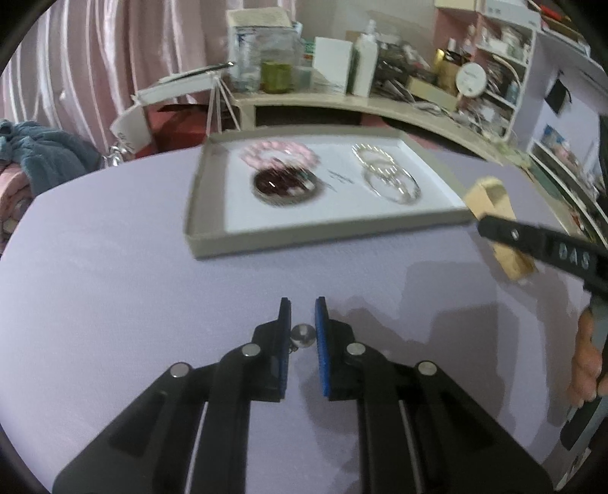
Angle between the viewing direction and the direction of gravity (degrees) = 41
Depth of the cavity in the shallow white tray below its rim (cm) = 2.4
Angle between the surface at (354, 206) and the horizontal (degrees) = 2
